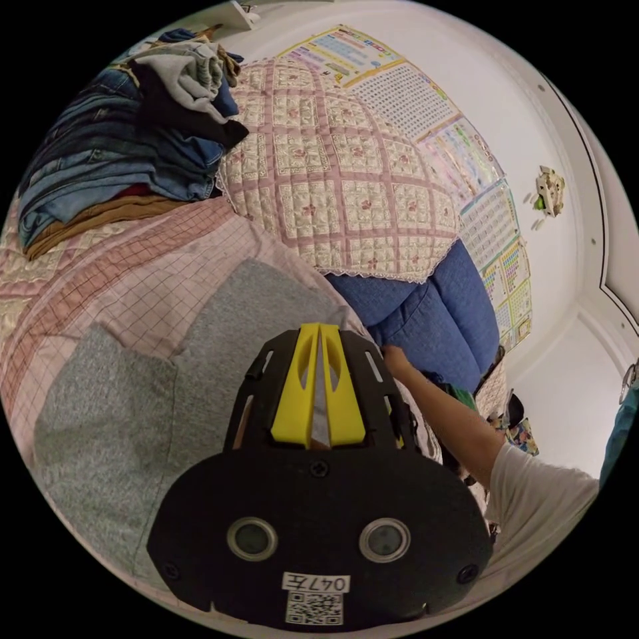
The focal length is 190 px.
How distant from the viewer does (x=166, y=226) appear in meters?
0.65

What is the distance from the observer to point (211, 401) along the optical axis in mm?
458

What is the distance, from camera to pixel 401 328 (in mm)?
1946

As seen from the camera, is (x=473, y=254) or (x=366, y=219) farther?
(x=473, y=254)

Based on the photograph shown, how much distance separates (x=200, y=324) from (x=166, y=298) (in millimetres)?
165

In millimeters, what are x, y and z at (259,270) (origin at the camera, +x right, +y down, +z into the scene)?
(-356, -316, 1010)

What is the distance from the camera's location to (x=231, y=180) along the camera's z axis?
38.91 inches

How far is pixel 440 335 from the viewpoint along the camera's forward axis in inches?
78.64

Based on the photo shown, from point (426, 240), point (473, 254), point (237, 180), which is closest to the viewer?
point (237, 180)

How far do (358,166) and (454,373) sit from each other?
9.094ft

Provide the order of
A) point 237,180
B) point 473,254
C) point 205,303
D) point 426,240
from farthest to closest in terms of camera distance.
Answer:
point 473,254 → point 426,240 → point 237,180 → point 205,303

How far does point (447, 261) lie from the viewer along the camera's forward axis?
1765 mm

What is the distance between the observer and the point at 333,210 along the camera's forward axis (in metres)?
1.23

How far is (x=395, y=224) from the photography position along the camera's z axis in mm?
1371

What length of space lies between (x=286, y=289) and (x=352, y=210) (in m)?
0.81

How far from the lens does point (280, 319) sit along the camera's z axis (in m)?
0.93

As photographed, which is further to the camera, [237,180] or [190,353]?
[237,180]

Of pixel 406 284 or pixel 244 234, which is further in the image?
pixel 406 284

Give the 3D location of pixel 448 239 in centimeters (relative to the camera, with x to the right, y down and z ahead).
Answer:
(133.1, -90.3, 158.3)

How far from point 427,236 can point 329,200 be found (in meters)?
0.98

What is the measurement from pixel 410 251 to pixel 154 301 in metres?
1.81

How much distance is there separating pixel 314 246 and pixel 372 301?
0.76m

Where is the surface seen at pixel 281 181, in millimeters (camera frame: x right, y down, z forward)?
(-282, -1015, 1066)
